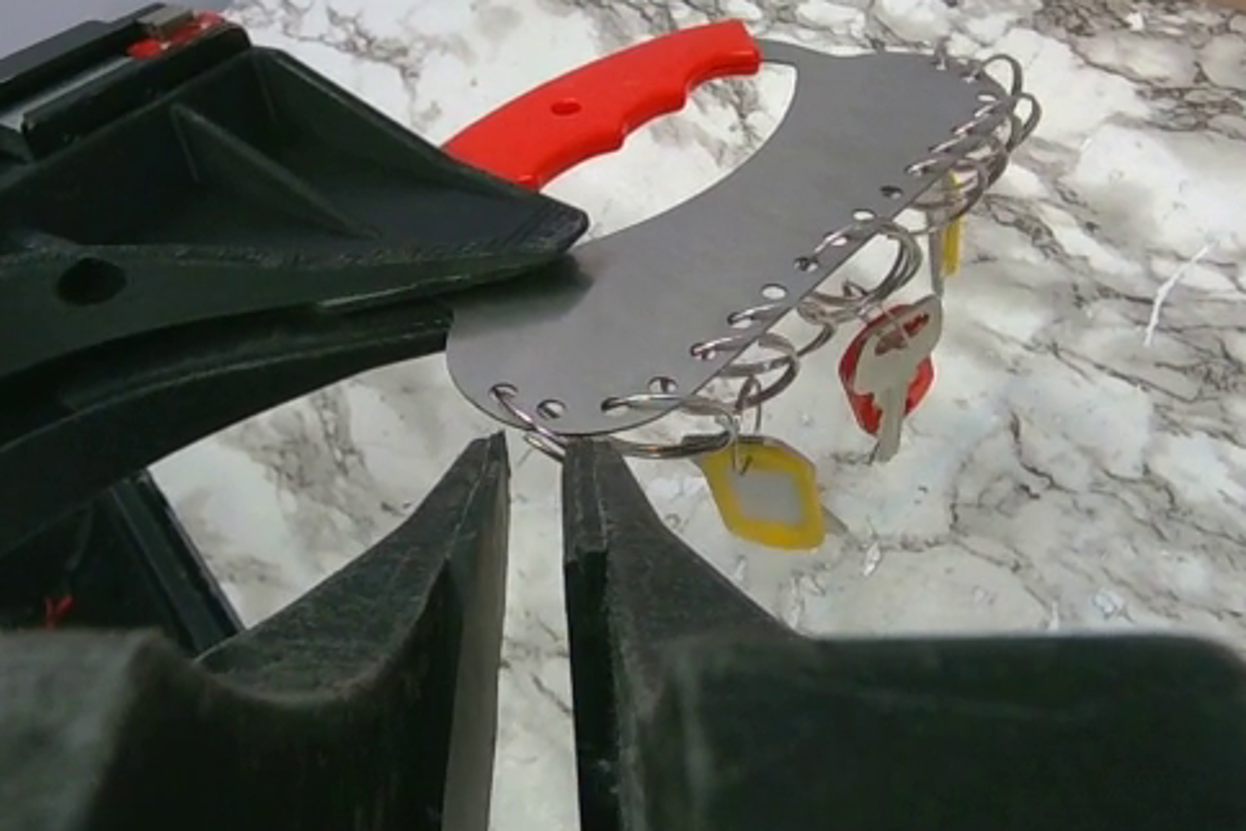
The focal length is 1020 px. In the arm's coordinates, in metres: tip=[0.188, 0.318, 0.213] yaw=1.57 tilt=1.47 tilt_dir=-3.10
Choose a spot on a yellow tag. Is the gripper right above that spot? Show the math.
Yellow tag: pixel (764, 483)
Where the gripper would land: (814, 723)
Gap right in the image ≈ 0.019 m, after correcting for the viewing angle (in raw pixels, the point is left of the landing spot)
Gap up in the image ≈ 0.020 m
Image right, in the arm's axes = (cos(yaw), sin(yaw)) = (cos(1.57), sin(1.57)) = (0.001, 1.000)
Image up, in the arm's axes = (-sin(yaw), cos(yaw)) = (-1.000, 0.001)
Move = gap right · image right + gap up · image up = 0.019 · (0.001, 1.000) + 0.020 · (-1.000, 0.001) = (-0.020, 0.019) m
Goal = tip + move = (0.188, 0.318) + (-0.020, 0.019) = (0.168, 0.337) m
Length of the move = √((-0.020)² + 0.019²) = 0.028 m
Lined up (within 0.02 m)? 0.028 ≥ 0.02, so no
